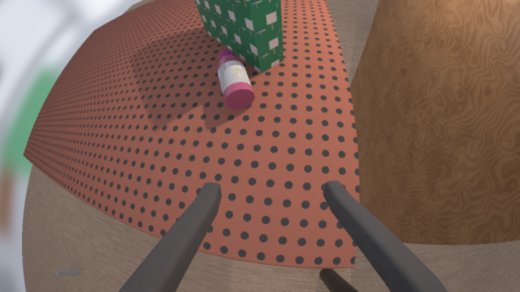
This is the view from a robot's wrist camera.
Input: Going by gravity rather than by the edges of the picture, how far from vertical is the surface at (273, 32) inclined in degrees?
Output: Around 0°
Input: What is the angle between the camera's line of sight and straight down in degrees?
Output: Around 24°
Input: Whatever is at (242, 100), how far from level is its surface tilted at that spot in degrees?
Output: Around 90°
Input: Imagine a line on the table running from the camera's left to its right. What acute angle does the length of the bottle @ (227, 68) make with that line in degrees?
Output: Around 74°
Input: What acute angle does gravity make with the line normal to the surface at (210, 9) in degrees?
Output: Around 90°
